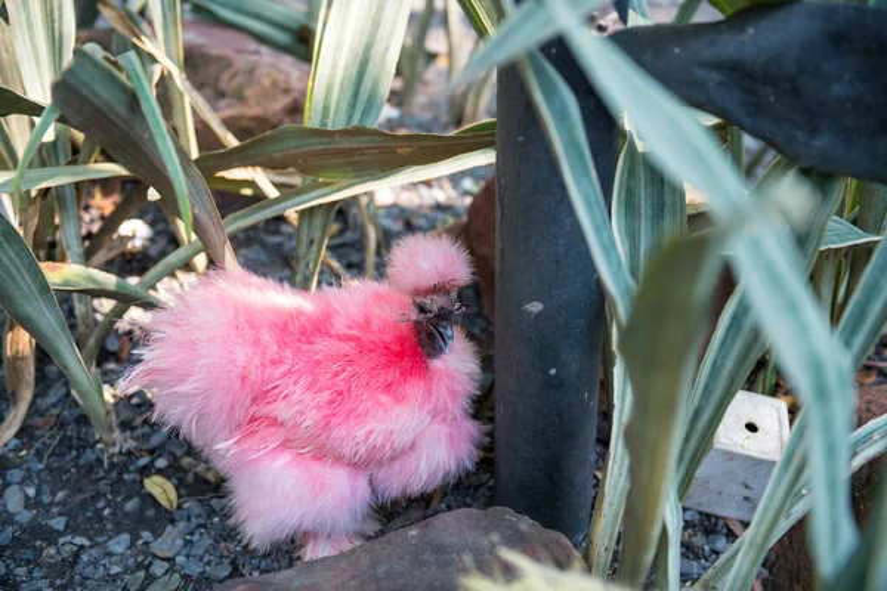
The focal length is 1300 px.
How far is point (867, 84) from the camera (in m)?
0.863
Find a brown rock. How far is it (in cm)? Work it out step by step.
Pixel: (234, 80)
Edge pixels: (80, 33), (302, 107)
Apparent size = sqrt((302 - 80)^2 + (107 - 33)^2) = 234 px
Real size ≈ 28.8 cm
Distance from the camera = focal length * real size / apparent size = 1300 * 28.8 / 234 = 160.0 cm
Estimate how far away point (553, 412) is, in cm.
105.4
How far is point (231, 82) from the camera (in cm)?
159.3
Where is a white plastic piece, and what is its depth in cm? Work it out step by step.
Pixel: (741, 457)
Edge pixels: (713, 513), (770, 398)
Apparent size = sqrt((770 - 713)^2 + (513 - 398)^2) = 128 px
Real size ≈ 11.9 cm
Distance from the camera = focal length * real size / apparent size = 1300 * 11.9 / 128 = 120.9 cm
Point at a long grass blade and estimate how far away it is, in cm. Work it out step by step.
Pixel: (660, 386)
Edge pixels: (633, 587), (686, 238)
Apparent size = sqrt((686 - 633)^2 + (587 - 238)^2) = 353 px
Real size ≈ 19.6 cm
Distance from the camera = focal length * real size / apparent size = 1300 * 19.6 / 353 = 72.2 cm
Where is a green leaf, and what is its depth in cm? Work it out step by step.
Pixel: (636, 244)
Edge pixels: (600, 575), (633, 135)
Apparent size = sqrt((633 - 600)^2 + (575 - 135)^2) = 441 px
Real size ≈ 33.1 cm
Distance from the camera = focal length * real size / apparent size = 1300 * 33.1 / 441 = 97.6 cm
